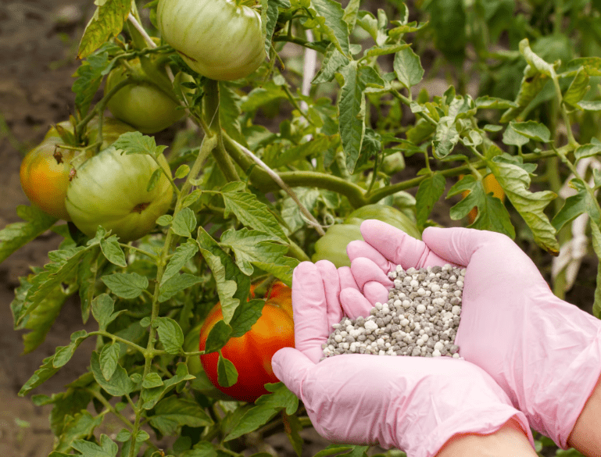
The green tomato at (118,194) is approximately 78 mm in width.
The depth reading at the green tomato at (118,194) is 589 mm.
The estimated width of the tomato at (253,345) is 97 mm.
